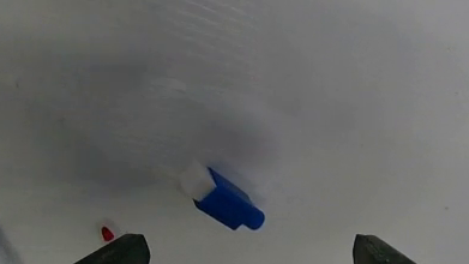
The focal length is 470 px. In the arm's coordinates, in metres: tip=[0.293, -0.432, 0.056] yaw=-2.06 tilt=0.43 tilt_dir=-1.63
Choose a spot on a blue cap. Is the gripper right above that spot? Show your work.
Blue cap: at (229, 199)
Going straight down, the gripper lands at: (218, 190)
Gap right in the image: about 0.003 m
Gap up in the image: about -0.005 m
Image right, in the arm's axes = (cos(yaw), sin(yaw)) = (cos(-2.06), sin(-2.06)) = (-0.470, -0.883)
Image up, in the arm's axes = (-sin(yaw), cos(yaw)) = (0.883, -0.470)
Move = gap right * image right + gap up * image up = 0.003 * (-0.470, -0.883) + (-0.005) * (0.883, -0.470) = (-0.006, 0.000) m
New position = tip + move = (0.293, -0.432) + (-0.006, 0.000) = (0.287, -0.432) m
Length of the move = sqrt((-0.006)^2 + 0.000^2) = 0.006 m
Lined up (within 0.02 m)? 0.006 < 0.02, so yes
